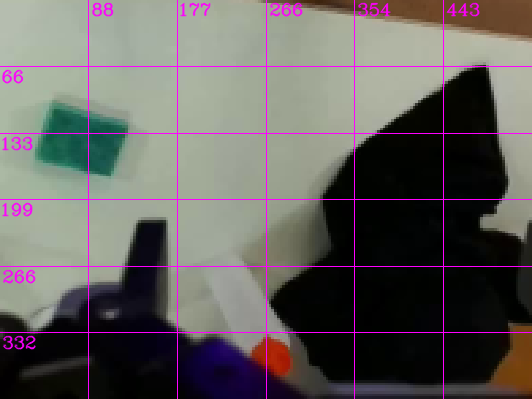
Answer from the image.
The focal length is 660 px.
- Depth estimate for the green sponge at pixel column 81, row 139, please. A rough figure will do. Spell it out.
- Six hundred seventy-five millimetres
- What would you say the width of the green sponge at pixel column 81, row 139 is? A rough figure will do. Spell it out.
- Eighty-three millimetres
